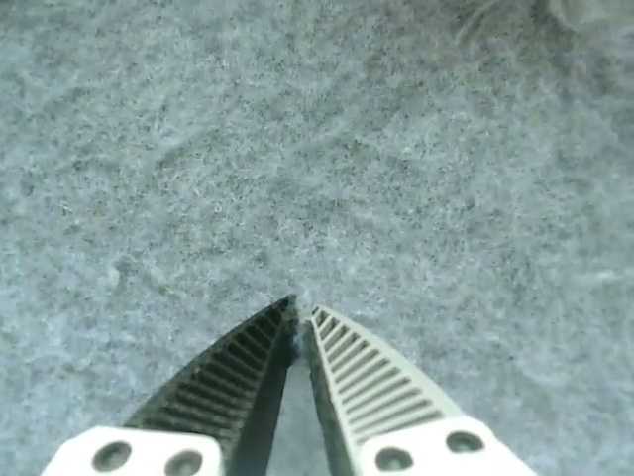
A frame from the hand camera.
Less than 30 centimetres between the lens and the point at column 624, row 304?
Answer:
yep
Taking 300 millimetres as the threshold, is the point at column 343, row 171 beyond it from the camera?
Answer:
nope
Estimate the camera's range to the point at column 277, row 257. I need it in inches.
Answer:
5.3 inches
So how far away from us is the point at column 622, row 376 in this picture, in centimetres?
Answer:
12.5 centimetres
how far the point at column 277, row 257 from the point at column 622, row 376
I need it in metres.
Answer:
0.103 metres
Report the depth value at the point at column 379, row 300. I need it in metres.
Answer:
0.132 metres
